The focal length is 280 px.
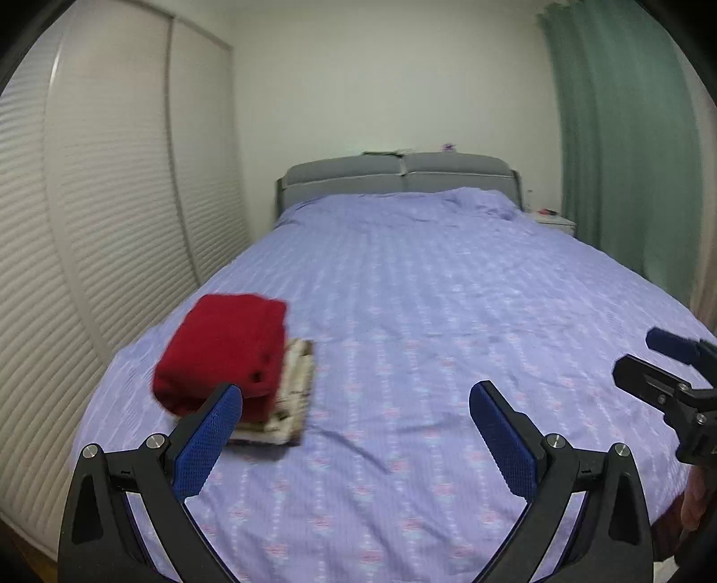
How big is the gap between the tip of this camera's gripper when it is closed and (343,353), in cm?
35.4

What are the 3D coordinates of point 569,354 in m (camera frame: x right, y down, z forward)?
(0.405, 0.095, 0.400)

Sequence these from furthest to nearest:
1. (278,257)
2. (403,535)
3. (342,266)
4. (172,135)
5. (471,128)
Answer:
(471,128)
(172,135)
(278,257)
(342,266)
(403,535)

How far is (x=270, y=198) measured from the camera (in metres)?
2.209

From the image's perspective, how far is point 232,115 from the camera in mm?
1833

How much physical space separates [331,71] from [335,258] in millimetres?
1922

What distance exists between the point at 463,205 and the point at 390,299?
1134 millimetres

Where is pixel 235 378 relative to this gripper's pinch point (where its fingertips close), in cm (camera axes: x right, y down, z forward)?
(-12.4, 4.3, 13.5)

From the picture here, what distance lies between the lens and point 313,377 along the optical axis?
43.7cm

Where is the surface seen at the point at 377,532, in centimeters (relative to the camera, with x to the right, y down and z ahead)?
(2.5, 24.6, 22.4)

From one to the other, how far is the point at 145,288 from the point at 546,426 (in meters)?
1.609

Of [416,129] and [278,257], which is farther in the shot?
[416,129]

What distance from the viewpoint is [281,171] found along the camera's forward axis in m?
2.094

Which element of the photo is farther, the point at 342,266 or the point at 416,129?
the point at 416,129

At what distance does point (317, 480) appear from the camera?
0.285 metres

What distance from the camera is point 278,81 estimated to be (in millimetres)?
1722

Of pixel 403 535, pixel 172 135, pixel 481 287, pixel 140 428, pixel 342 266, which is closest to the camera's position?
pixel 403 535

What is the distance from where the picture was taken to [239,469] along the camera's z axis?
0.300 metres

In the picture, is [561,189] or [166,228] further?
[561,189]

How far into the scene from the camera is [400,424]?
0.349m

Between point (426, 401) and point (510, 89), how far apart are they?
2.611m

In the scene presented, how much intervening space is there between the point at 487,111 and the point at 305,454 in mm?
2557

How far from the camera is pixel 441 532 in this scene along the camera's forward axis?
0.703 ft

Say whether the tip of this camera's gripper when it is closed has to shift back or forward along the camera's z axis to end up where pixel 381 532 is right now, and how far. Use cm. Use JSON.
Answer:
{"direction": "forward", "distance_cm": 9.3}

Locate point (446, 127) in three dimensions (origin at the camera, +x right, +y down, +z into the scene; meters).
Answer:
(0.747, -1.438, 1.835)

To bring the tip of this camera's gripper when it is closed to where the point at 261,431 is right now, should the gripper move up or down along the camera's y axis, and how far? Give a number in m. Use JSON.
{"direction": "down", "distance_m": 0.121}

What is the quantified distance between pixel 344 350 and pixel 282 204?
175.2 cm
